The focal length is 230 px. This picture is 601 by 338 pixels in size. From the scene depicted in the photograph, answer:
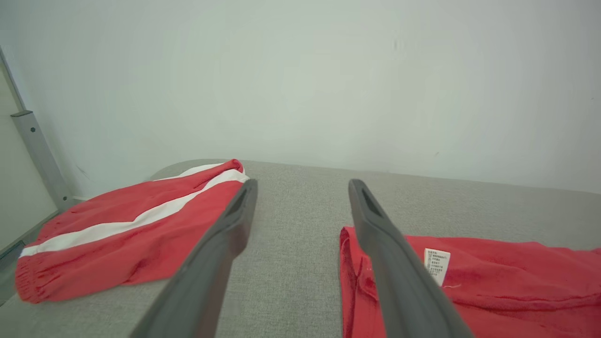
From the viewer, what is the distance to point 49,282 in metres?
0.188

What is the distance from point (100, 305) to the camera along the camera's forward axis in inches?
7.59

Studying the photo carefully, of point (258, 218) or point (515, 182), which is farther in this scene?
point (515, 182)

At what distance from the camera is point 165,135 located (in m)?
0.599

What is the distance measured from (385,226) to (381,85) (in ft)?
1.702

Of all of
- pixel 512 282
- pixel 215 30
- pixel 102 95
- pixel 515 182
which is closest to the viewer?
pixel 512 282

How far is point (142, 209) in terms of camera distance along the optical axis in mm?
273

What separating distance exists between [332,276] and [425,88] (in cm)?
48.9

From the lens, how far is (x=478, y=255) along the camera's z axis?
0.792 feet

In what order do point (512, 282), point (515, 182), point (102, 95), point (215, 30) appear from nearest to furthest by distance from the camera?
point (512, 282), point (215, 30), point (102, 95), point (515, 182)

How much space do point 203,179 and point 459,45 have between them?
0.582m

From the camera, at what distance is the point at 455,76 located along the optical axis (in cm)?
51.0

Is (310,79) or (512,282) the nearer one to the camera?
(512,282)

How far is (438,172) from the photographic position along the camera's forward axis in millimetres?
613

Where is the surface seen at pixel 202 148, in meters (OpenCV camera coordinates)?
(-0.251, -0.038, 0.610)

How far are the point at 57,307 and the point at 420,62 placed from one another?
67.7 centimetres

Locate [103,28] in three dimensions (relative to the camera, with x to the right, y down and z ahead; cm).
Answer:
(-43.3, -30.1, 49.7)

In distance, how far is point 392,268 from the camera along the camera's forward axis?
0.064m

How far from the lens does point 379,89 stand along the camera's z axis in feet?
1.741

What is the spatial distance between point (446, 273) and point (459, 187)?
0.905 ft

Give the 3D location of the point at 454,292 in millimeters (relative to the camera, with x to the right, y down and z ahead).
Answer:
(142, 117, 200)

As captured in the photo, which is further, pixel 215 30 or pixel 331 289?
pixel 215 30

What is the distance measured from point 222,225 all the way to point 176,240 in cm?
17.7
